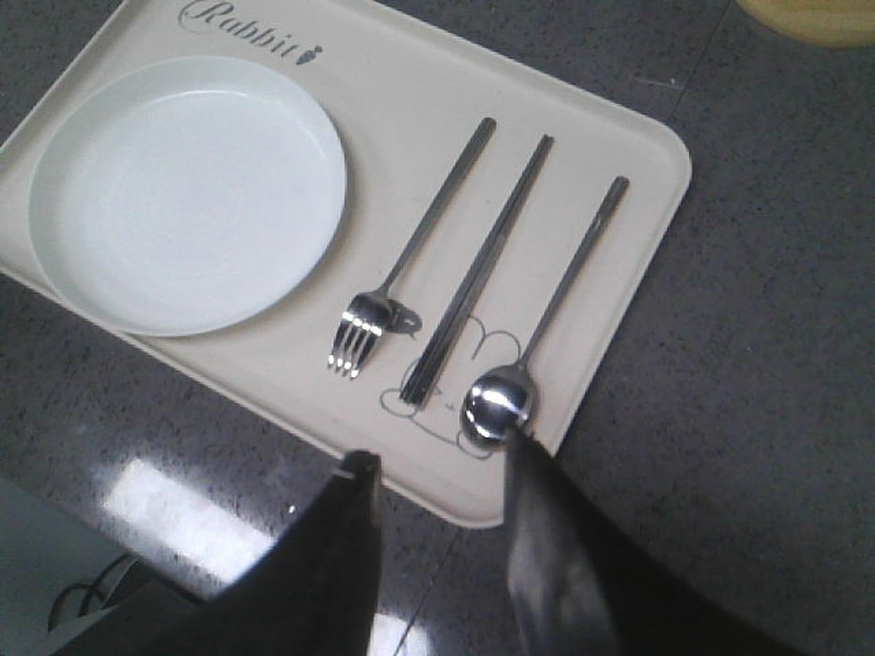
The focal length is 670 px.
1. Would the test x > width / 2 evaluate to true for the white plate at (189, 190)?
no
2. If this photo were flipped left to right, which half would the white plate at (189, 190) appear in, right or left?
right
